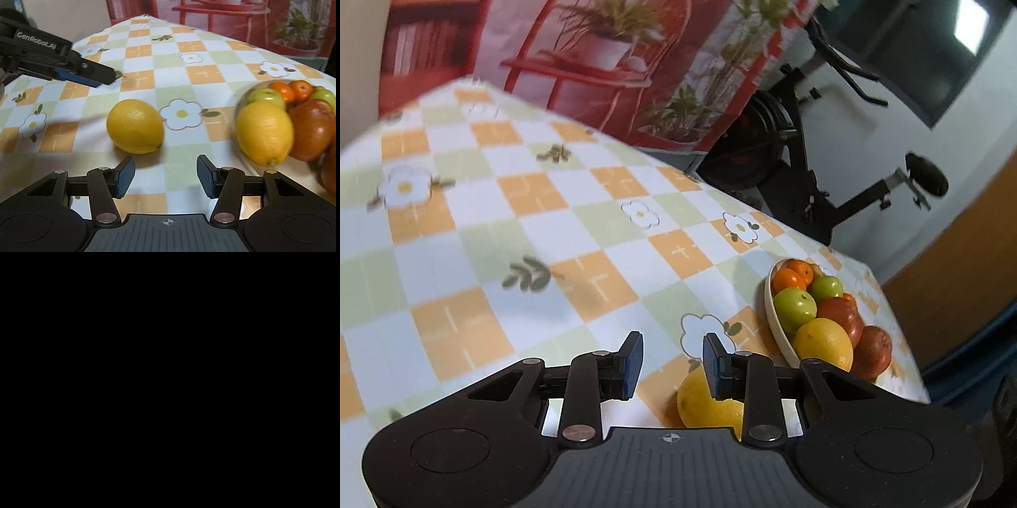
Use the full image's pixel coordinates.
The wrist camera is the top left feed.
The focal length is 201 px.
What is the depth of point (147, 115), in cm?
18.9
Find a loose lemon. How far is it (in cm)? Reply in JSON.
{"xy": [135, 126], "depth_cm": 18.3}
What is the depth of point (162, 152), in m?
0.21
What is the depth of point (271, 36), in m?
0.84
